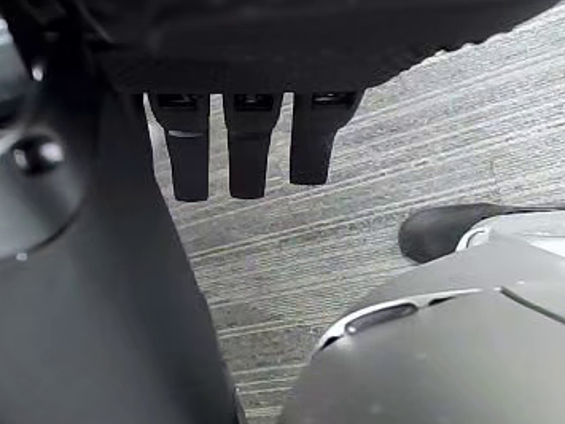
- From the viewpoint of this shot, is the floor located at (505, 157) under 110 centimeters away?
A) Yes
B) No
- A
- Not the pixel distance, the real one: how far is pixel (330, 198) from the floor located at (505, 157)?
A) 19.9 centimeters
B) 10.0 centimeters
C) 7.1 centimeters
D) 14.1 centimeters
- A
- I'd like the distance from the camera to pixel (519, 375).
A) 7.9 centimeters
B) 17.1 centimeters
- A
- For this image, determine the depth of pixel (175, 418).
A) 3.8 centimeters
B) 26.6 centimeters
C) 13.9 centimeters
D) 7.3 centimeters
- D
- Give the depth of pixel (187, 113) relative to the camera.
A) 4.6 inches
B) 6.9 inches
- A
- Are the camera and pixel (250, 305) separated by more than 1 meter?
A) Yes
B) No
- B
